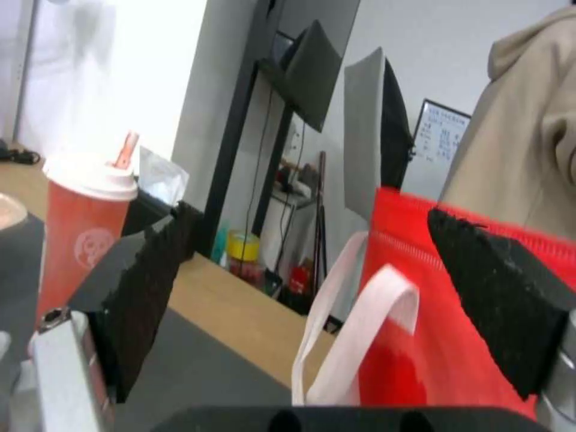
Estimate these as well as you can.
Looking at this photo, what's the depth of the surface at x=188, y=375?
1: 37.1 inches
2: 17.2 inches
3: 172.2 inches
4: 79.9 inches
2: 17.2 inches

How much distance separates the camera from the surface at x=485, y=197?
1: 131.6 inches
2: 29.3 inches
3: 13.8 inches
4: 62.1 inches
2: 29.3 inches

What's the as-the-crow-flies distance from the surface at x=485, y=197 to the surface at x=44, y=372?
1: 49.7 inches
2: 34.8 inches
2: 34.8 inches

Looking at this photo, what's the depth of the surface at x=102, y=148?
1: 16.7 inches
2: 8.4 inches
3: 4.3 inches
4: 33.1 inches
4: 33.1 inches

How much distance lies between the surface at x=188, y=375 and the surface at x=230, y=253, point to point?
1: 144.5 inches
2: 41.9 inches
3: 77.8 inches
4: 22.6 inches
4: 22.6 inches

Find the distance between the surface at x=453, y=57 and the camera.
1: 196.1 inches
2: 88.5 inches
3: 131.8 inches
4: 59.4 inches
2: 88.5 inches

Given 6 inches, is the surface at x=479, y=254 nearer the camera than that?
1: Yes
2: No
1: Yes

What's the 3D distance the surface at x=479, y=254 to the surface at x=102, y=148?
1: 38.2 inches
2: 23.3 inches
1: 38.2 inches

